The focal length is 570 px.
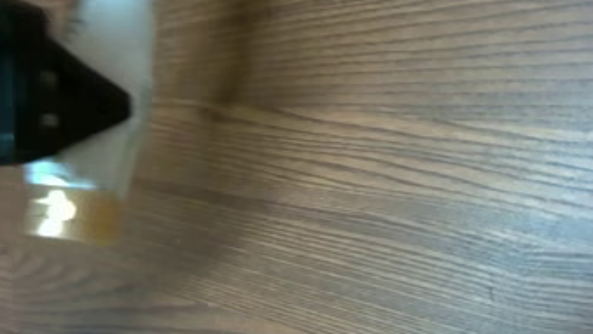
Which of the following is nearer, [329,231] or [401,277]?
[401,277]

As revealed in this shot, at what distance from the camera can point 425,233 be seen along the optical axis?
37.6cm

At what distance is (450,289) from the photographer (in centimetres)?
36.4

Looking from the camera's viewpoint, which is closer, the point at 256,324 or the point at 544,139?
the point at 544,139

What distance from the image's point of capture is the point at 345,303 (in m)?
0.398

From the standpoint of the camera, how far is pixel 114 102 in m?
0.308

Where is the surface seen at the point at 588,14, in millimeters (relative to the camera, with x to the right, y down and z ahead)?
(181, -94, 343)

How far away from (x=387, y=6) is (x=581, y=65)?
5.52 inches

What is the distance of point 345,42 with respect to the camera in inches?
16.67

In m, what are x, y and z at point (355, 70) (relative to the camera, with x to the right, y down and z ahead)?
(0.044, -0.071, 0.416)

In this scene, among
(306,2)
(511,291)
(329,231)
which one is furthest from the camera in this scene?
(306,2)

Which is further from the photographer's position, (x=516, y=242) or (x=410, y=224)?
(x=410, y=224)

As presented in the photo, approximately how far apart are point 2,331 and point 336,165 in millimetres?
396

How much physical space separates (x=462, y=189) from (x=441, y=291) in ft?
0.222

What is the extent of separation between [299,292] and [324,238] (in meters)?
0.044

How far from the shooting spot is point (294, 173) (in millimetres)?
431

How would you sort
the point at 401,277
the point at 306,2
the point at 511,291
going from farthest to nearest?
the point at 306,2
the point at 401,277
the point at 511,291

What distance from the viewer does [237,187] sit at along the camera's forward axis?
0.455 metres

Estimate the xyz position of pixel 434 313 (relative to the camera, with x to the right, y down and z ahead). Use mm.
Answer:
(90, 96, 367)

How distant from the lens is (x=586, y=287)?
32.6 centimetres

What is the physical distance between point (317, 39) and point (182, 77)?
0.433 feet

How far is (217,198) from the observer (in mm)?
463
